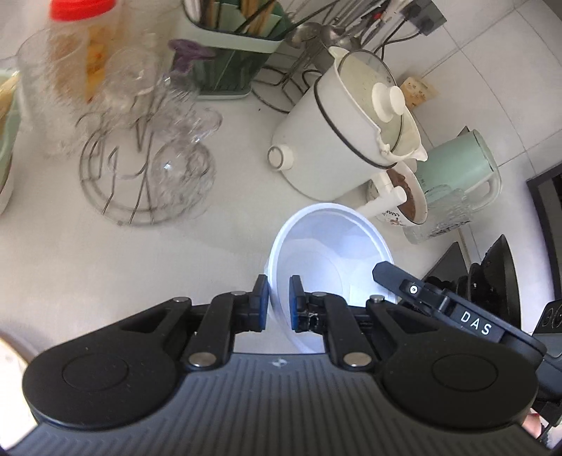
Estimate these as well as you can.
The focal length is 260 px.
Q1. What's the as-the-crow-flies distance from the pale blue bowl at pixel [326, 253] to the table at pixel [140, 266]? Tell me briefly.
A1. Straight line: 19.8 cm.

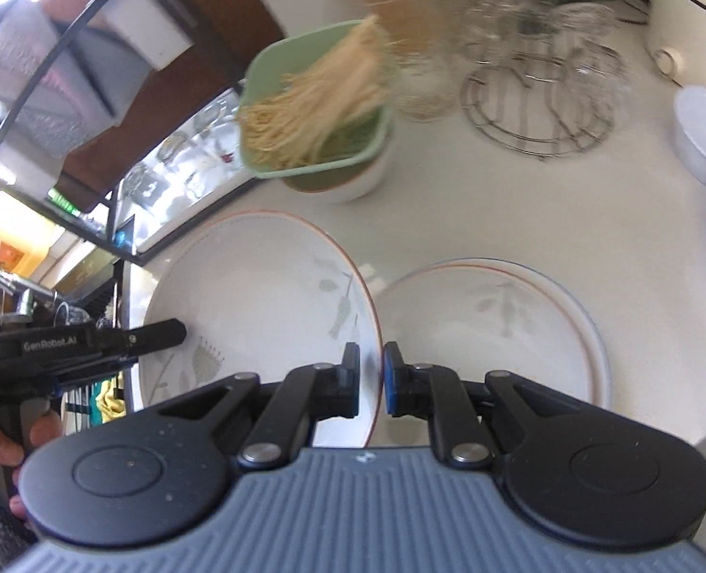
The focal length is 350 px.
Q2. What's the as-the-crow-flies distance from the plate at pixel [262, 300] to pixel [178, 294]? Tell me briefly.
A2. Straight line: 6.1 cm.

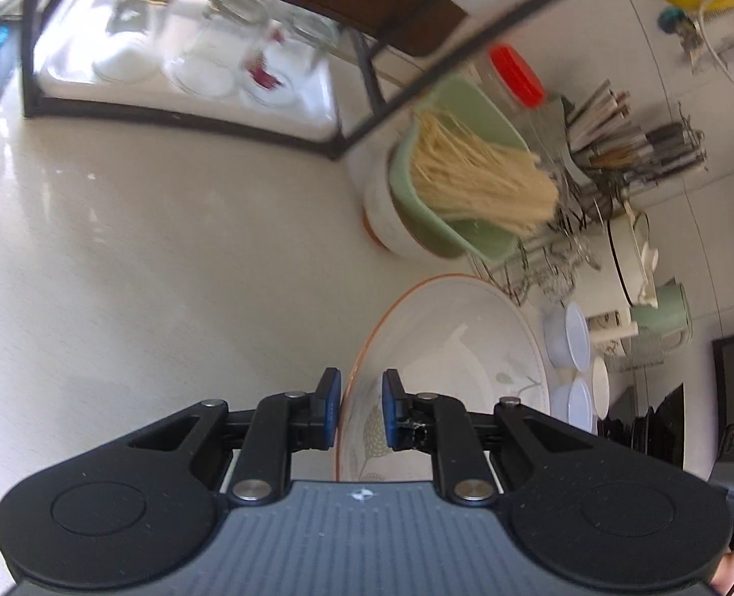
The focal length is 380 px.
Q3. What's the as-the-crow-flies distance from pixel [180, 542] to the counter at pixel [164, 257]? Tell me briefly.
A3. Straight line: 22.1 cm.

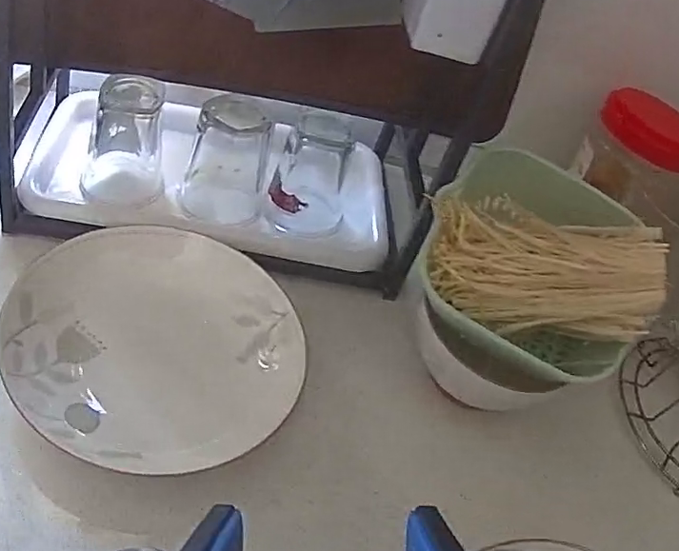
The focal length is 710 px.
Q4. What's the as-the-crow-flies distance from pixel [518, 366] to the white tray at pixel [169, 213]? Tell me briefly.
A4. Straight line: 27.0 cm.

